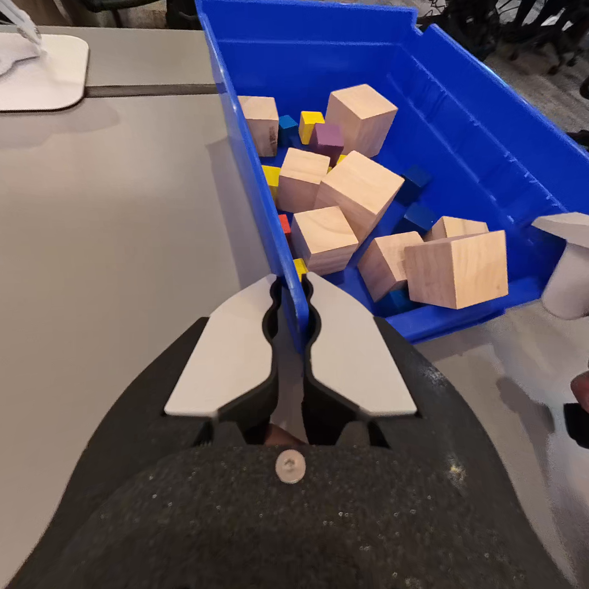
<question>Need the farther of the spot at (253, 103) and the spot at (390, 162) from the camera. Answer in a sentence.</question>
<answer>The more distant is the spot at (390, 162).</answer>
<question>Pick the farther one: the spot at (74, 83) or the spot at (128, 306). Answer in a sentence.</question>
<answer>The spot at (74, 83) is the farther one.</answer>
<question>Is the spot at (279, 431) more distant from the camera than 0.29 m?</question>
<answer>no</answer>
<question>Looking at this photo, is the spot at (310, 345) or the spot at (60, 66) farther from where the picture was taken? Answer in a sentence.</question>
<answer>That would be the spot at (60, 66).</answer>
